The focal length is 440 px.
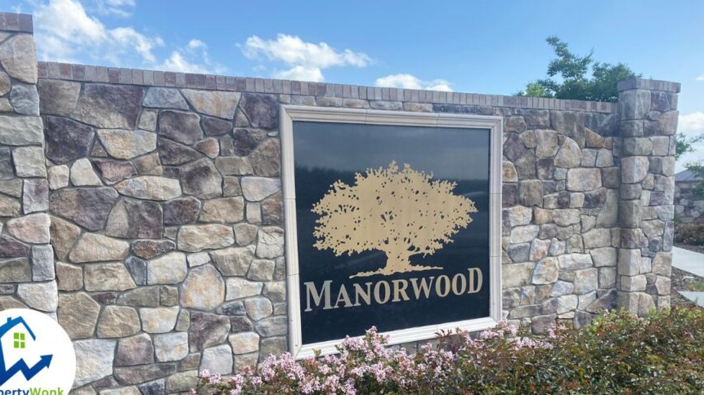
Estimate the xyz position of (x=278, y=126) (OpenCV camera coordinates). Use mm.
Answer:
(-591, -571, 3560)

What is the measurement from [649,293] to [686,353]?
7.57ft

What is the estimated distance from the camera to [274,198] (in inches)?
140

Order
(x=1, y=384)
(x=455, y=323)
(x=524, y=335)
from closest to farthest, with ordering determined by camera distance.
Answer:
(x=1, y=384)
(x=524, y=335)
(x=455, y=323)

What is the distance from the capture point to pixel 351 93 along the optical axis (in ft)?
12.4

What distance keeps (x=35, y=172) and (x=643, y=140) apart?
557 centimetres

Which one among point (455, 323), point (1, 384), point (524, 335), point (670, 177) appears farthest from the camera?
point (670, 177)

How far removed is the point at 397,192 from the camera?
399 cm

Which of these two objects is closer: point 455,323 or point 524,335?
point 524,335

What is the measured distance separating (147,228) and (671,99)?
5502 mm

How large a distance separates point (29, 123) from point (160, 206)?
0.95 meters

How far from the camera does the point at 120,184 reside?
3148 millimetres

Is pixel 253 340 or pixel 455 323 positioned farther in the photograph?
pixel 455 323

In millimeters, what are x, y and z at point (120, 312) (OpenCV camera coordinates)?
(-1687, 838, 3176)

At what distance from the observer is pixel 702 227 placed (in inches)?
452

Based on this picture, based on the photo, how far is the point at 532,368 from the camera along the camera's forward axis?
109 inches

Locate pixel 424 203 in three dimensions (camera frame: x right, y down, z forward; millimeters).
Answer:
(666, 58, 4084)

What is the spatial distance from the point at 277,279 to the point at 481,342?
5.45 feet

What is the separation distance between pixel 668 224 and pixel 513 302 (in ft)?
7.16

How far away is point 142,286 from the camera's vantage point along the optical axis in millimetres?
3231

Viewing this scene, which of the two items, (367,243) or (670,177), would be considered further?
(670,177)

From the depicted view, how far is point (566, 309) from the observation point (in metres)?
4.76

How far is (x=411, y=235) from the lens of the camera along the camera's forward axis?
13.2 ft
